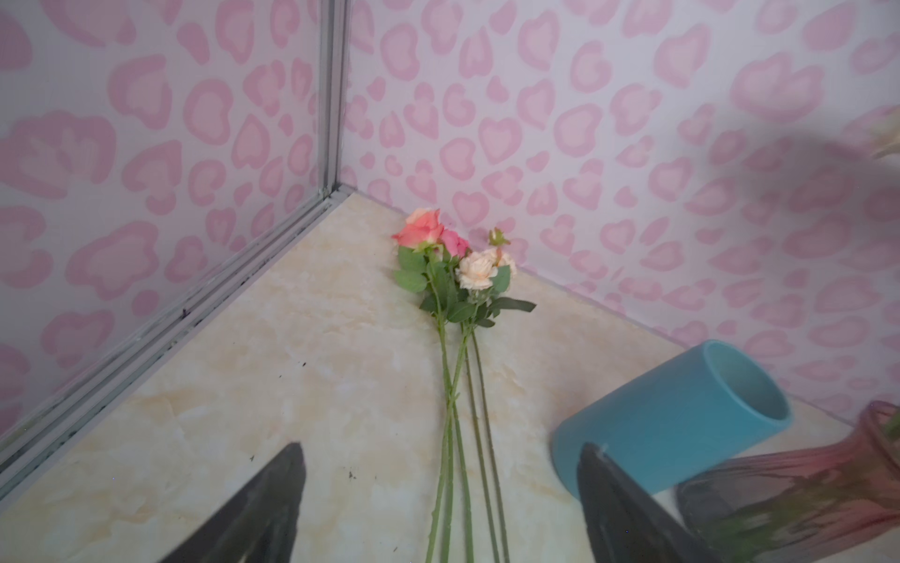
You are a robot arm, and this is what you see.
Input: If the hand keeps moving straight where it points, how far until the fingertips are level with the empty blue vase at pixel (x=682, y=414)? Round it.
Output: 12 cm
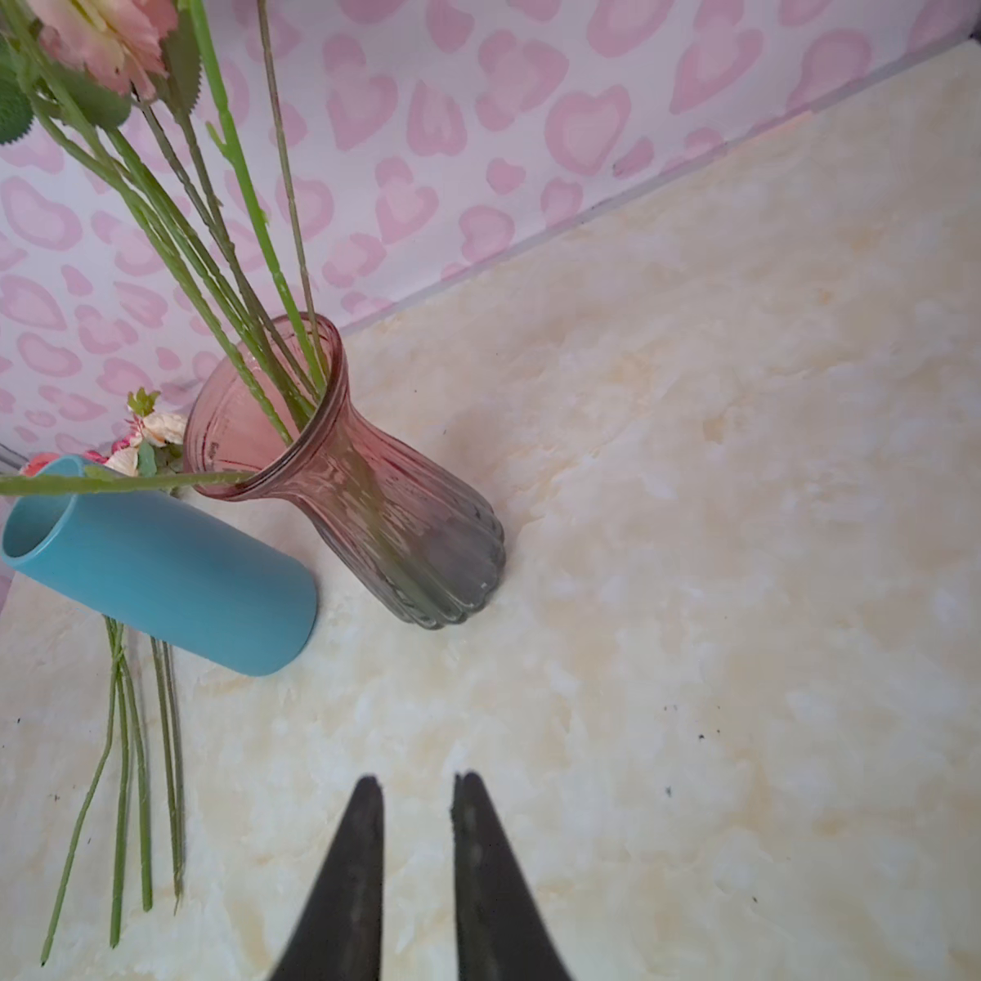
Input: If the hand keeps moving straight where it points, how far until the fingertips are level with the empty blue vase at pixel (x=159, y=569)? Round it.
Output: 23 cm
